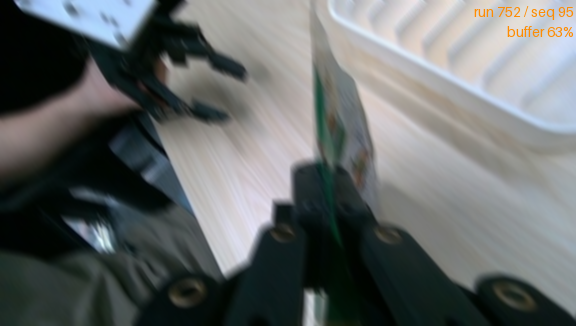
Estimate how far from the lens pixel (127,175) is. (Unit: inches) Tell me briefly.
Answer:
It's about 20.7 inches away.
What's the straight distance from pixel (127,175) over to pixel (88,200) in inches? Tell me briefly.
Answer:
Around 43.8 inches, point to point.
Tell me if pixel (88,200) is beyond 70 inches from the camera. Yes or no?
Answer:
no
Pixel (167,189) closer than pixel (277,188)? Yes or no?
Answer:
no
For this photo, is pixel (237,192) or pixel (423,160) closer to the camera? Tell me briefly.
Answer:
It looks like pixel (423,160) is nearer.
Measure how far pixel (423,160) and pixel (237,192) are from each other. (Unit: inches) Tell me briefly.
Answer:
Roughly 7.3 inches.
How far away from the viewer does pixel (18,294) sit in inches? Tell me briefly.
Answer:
The depth is 12.3 inches.
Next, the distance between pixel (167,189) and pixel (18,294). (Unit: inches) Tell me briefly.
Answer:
The distance is about 41.9 inches.
